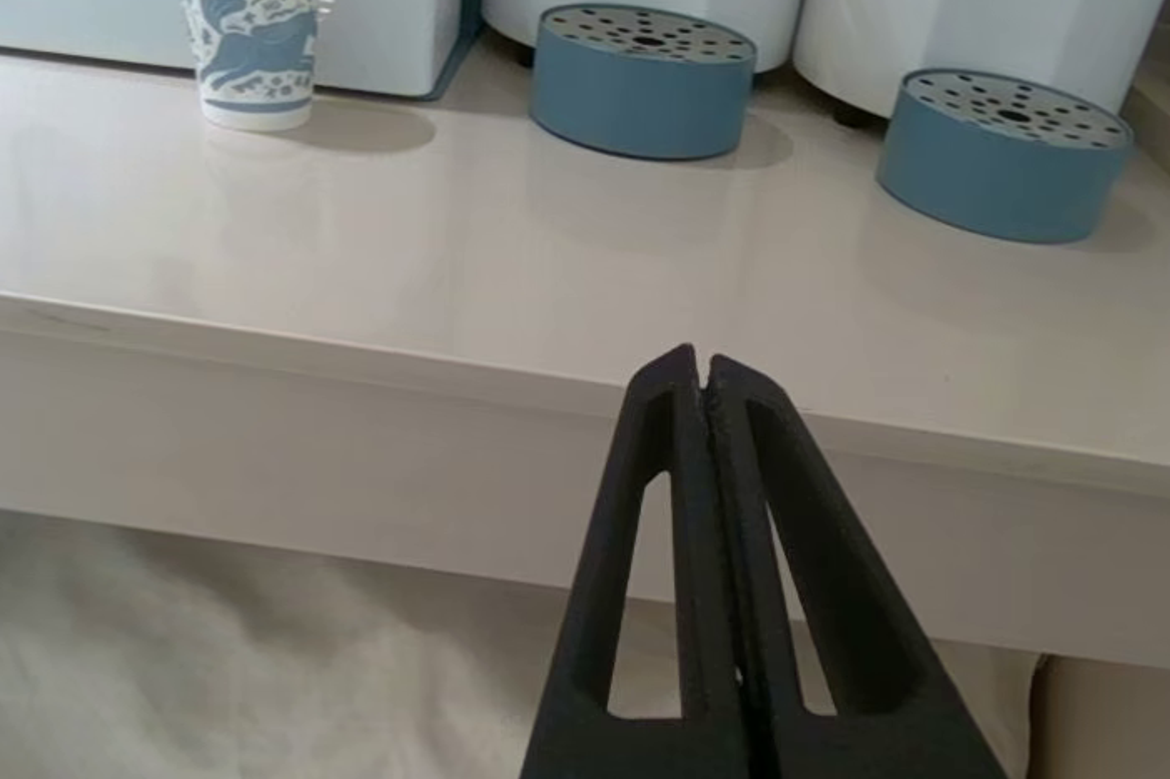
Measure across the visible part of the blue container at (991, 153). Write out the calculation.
Real span ≈ 11.2 cm
Opposite edges: (891, 126), (1111, 186)
Span in the image = sqrt((1111 - 891)^2 + (186 - 126)^2) = 228 px
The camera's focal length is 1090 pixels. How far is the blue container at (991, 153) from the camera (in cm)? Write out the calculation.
Distance = focal length * real span / span in the image = 1090 * 11.2 / 228 = 53.5 cm
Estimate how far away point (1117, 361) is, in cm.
44.1
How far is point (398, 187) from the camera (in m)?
0.50
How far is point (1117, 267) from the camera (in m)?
0.53
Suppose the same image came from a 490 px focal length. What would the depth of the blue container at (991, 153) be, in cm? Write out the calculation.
Distance = focal length * real span / span in the image = 490 * 11.2 / 228 = 24.1 cm
